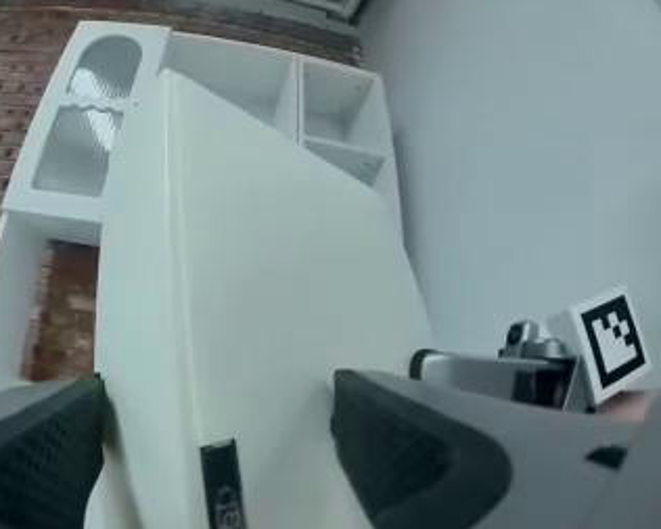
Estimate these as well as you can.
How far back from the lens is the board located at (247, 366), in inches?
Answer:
The camera is 3.3 in from the board located at (247, 366).
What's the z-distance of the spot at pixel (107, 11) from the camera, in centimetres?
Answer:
Roughly 92.2 cm.
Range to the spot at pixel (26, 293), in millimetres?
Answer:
It's about 606 mm away.
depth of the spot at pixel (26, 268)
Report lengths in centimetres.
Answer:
It's roughly 58.8 cm from the lens.
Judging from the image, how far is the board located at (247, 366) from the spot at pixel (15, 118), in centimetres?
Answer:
Around 139.3 cm, point to point.
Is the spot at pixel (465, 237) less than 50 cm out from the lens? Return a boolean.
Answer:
false
